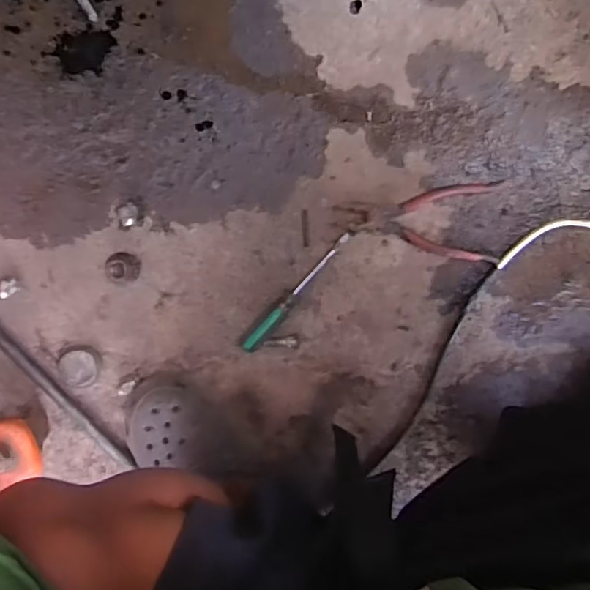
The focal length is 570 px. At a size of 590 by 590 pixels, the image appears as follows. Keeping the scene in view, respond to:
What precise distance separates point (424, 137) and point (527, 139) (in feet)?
0.39

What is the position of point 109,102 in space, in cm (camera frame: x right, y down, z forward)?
(-22.4, -23.3, 68.7)

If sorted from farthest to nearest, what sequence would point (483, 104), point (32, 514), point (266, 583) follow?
point (483, 104) → point (266, 583) → point (32, 514)

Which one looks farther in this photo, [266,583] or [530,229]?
[530,229]

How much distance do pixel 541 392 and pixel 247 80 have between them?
1.712 ft

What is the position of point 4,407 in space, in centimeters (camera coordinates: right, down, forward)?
(-36.3, 14.0, 71.2)

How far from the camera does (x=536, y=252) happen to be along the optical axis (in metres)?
0.68

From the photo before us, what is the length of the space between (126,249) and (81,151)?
0.13m

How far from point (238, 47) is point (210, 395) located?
0.42 metres

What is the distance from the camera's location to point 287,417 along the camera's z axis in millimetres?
709

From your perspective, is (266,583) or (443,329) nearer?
(266,583)

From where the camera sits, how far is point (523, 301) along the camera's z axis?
2.253 feet

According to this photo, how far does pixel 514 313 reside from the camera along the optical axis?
68.9 centimetres

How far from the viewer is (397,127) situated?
0.68m

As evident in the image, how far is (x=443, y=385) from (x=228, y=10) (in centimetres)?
52.0

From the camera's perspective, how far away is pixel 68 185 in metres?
0.70

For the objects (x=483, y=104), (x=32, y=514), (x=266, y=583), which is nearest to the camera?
(x=32, y=514)

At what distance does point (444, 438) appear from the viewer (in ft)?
2.31

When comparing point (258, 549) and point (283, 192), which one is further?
point (283, 192)

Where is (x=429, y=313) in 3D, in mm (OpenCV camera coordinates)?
(165, 23, 701)

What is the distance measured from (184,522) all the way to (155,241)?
1.339ft

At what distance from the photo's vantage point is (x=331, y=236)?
704 mm

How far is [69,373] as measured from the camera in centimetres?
70.1
